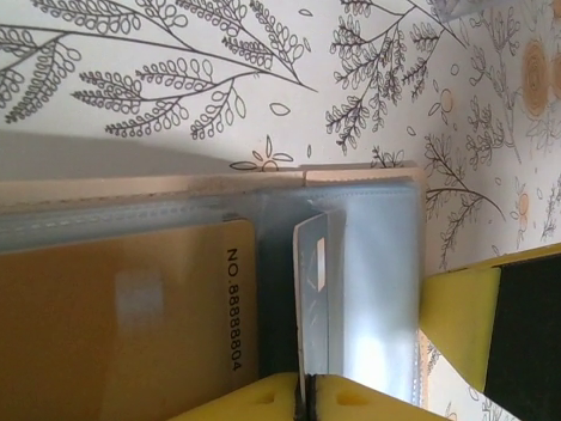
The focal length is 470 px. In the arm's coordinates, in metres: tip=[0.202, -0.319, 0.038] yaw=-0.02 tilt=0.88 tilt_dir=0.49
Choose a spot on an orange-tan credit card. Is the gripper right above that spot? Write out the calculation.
Orange-tan credit card: pixel (91, 357)
Going straight down, the gripper lands at: (251, 374)
Error right in the picture ≈ -0.035 m
Error up in the picture ≈ 0.013 m
Picture right, in the arm's axes = (cos(yaw), sin(yaw)) = (cos(-0.02), sin(-0.02)) = (1.000, -0.020)
Picture up, in the arm's axes = (-sin(yaw), cos(yaw)) = (0.020, 1.000)
Move = error right × picture right + error up × picture up = -0.035 × (1.000, -0.020) + 0.013 × (0.020, 1.000) = (-0.035, 0.014) m
Target = tip + move = (0.202, -0.319) + (-0.035, 0.014) = (0.167, -0.305) m
Length of the move = √((-0.035)² + 0.014²) = 0.038 m
Lined up (within 0.02 m)? 0.038 ≥ 0.02, so no
